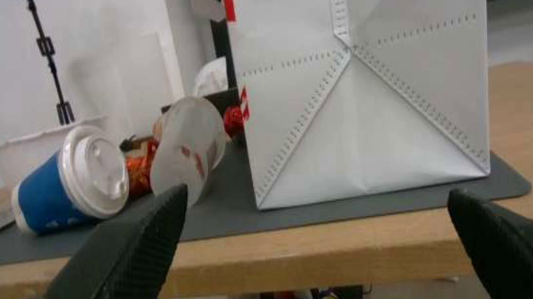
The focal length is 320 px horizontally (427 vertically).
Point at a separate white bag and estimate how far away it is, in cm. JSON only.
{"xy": [359, 42], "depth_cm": 24.4}
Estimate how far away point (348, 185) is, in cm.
26.4
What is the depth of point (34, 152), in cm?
58.8
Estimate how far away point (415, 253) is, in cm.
19.1
